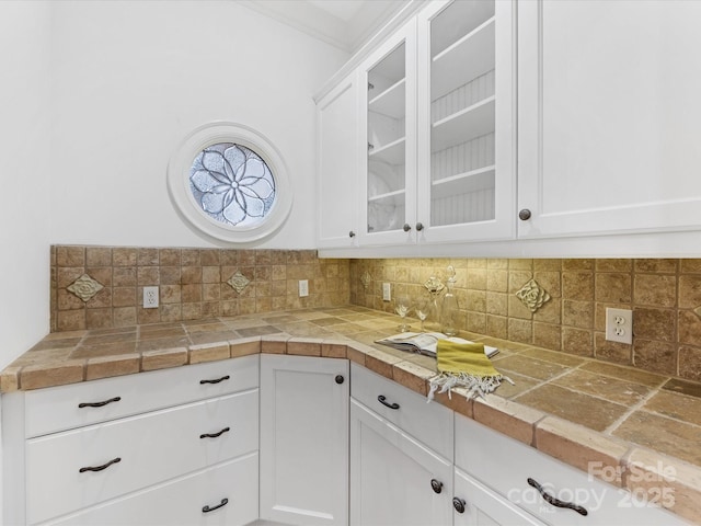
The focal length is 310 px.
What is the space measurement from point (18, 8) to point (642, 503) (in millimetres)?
2099

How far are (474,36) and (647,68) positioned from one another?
1.89 ft

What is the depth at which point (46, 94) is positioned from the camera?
4.34ft

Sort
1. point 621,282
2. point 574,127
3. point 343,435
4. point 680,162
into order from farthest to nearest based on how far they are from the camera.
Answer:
point 343,435
point 621,282
point 574,127
point 680,162

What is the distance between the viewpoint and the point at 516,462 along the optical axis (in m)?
0.71

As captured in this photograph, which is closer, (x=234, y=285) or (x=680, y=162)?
(x=680, y=162)

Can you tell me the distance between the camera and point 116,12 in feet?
5.04

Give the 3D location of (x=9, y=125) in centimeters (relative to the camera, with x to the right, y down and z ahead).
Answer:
(-109, -44, 100)

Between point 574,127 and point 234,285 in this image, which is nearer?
point 574,127

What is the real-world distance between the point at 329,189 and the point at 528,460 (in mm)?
1636

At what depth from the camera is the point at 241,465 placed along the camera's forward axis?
1.29 meters

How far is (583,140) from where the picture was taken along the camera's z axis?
0.85 m

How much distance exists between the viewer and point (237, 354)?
1263 mm

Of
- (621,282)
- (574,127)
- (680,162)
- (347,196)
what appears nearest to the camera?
(680,162)

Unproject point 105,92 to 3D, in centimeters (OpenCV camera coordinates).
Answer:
(-119, -83, 151)

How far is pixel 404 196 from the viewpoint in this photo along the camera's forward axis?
140cm

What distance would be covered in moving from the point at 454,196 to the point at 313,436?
1.14m

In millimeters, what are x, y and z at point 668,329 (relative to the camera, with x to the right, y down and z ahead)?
(961, 200, 941)

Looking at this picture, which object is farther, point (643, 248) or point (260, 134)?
point (260, 134)

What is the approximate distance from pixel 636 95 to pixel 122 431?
180cm

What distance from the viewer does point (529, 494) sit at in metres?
0.69

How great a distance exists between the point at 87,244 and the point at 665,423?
2.12 meters

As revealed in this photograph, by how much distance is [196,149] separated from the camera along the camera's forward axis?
67.1 inches
